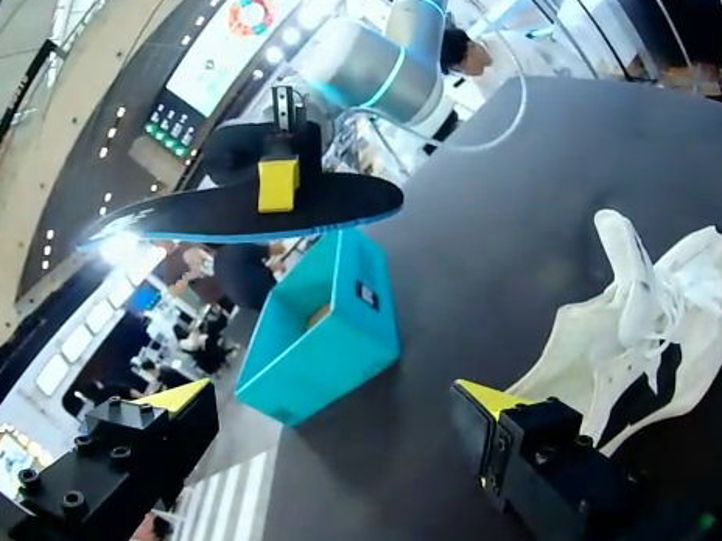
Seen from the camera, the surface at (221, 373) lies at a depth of 4736 mm.
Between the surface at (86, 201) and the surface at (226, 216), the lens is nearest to the surface at (226, 216).
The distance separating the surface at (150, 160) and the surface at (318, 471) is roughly 7243 mm.
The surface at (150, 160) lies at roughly 5621 mm from the camera.
